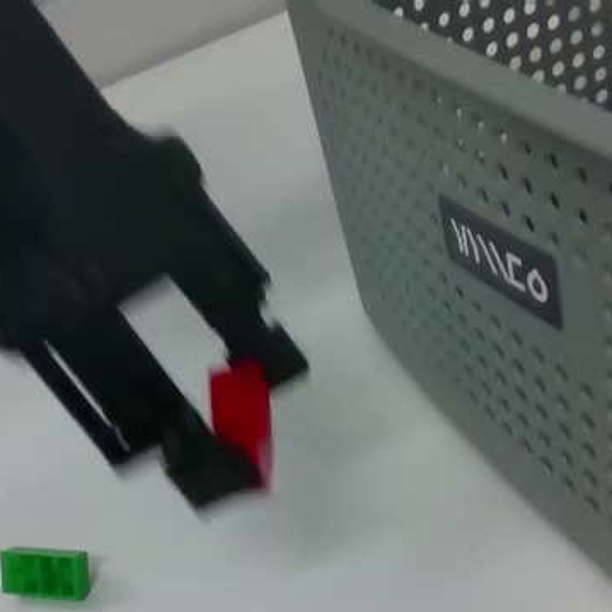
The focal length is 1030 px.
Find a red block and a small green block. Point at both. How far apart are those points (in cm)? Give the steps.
Red block: pixel (236, 387), depth ~ 31.5 cm
Small green block: pixel (36, 571), depth ~ 37.3 cm
Gap across the image ~ 9.7 cm
Depth gap = 37.3 - 31.5 = 5.8 cm
Total distance = sqrt(gap across the image**2 + depth gap**2) = sqrt(9.7**2 + 5.8**2) = 11.3 cm
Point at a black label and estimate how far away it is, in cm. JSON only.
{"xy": [505, 263], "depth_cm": 27.6}
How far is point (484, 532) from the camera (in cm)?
34.5
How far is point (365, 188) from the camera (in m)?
0.360
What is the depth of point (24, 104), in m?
0.261
